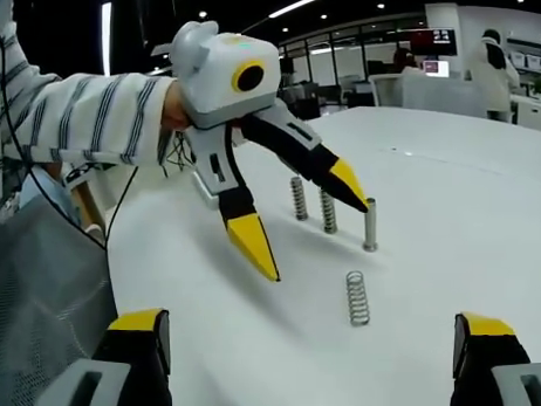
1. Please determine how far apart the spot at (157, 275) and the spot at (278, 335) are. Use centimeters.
18.8 cm
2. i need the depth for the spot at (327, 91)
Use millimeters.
4874 mm
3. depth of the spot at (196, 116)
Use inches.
7.1 in
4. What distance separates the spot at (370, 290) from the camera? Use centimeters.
20.1 cm
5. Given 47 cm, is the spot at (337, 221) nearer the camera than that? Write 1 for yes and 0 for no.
1
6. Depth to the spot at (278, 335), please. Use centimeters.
18.5 cm
